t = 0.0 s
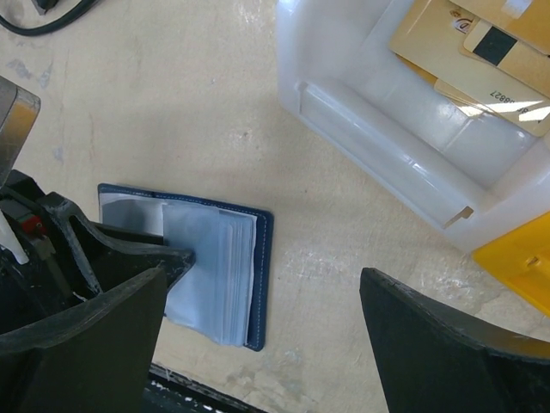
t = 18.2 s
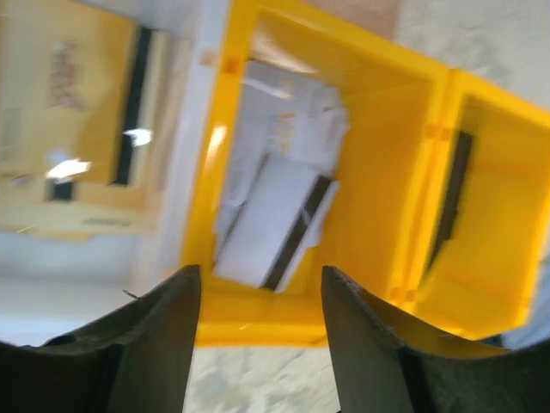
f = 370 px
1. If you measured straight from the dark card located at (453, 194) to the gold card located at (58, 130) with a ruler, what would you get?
27.5 cm
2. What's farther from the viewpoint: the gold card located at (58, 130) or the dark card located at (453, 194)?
the dark card
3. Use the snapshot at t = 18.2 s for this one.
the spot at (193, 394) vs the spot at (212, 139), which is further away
the spot at (193, 394)
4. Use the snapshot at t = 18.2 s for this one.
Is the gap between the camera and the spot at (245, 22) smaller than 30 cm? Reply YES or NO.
YES
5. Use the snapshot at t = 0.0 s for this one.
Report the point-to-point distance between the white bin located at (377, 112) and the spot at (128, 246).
15.7 cm
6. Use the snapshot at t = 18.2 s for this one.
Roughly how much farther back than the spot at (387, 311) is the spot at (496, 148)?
18.5 cm
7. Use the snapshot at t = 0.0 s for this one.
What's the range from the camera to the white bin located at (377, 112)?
19.2 cm
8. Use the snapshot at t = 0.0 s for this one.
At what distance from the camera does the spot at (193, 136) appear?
26.9 cm
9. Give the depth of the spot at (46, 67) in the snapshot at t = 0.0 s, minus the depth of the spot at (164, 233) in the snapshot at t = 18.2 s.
18.6 cm
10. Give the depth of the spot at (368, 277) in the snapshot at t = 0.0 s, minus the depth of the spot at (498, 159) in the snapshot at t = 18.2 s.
-14.3 cm
